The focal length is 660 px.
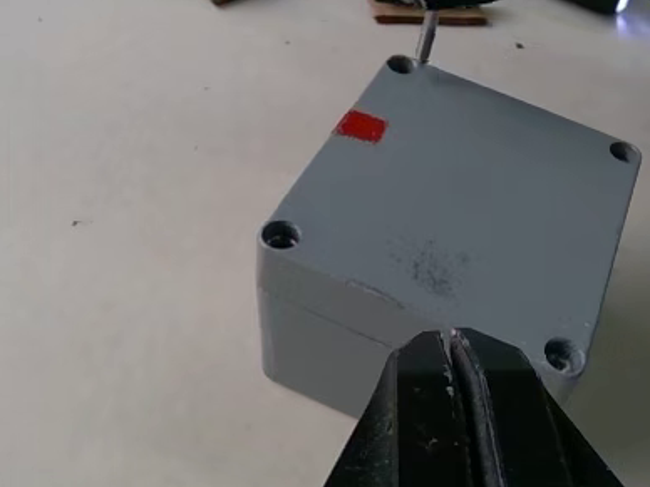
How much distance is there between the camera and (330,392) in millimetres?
168

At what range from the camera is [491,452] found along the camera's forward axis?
0.210 feet

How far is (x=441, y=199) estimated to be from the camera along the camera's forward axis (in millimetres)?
150

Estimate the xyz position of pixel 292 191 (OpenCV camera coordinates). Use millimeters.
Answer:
(-7, -11, 148)

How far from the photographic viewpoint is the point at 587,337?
0.421 feet

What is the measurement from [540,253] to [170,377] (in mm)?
102

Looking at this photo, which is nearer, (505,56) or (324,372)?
(324,372)

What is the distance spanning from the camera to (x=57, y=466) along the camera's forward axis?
6.43 inches

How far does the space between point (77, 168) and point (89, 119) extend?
0.023 meters

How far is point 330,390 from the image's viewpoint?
167 mm

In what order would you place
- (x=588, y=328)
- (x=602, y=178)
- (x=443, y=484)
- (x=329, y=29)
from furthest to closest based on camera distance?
(x=329, y=29) → (x=602, y=178) → (x=588, y=328) → (x=443, y=484)

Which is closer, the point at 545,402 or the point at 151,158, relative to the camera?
the point at 545,402

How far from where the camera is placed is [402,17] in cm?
28.7

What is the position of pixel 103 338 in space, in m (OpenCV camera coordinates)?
(-0.061, 0.026, 0.186)

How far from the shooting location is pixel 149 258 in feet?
0.669

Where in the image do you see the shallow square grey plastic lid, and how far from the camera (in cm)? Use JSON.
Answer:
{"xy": [469, 199], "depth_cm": 15.1}

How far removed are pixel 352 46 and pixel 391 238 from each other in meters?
0.156

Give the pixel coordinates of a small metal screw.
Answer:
[423, 39]

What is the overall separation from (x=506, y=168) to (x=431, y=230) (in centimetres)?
2.9
